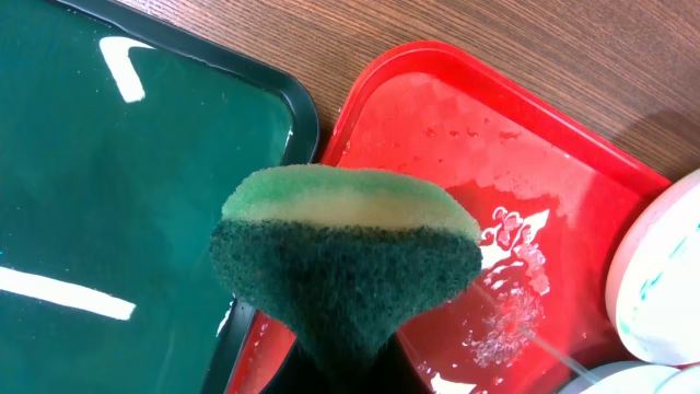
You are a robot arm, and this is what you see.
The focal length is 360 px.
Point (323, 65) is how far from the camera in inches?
That's 7.5 inches.
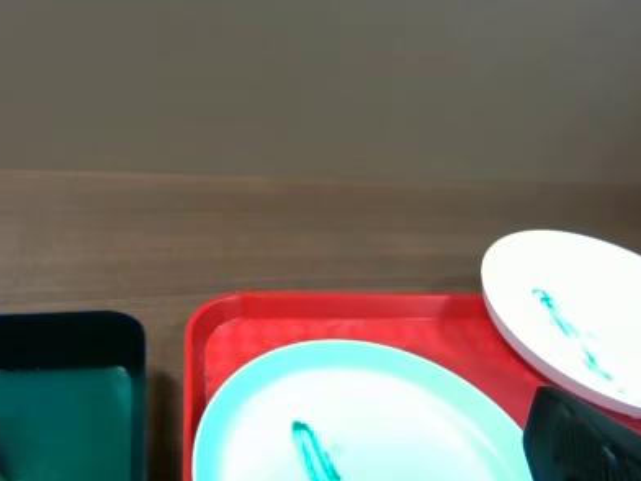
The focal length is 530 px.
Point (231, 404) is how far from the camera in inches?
That's 11.7 inches.
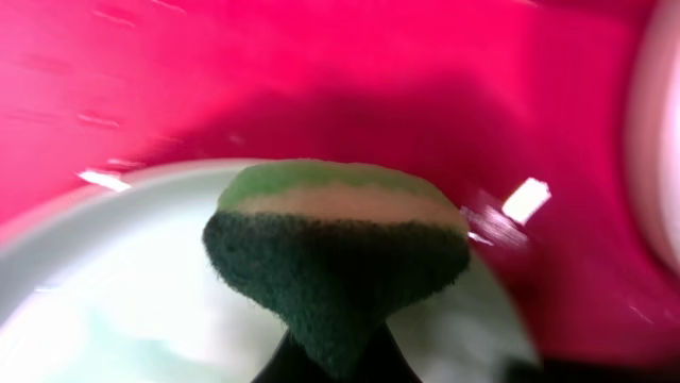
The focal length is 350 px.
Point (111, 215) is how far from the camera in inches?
That's 3.8 inches.
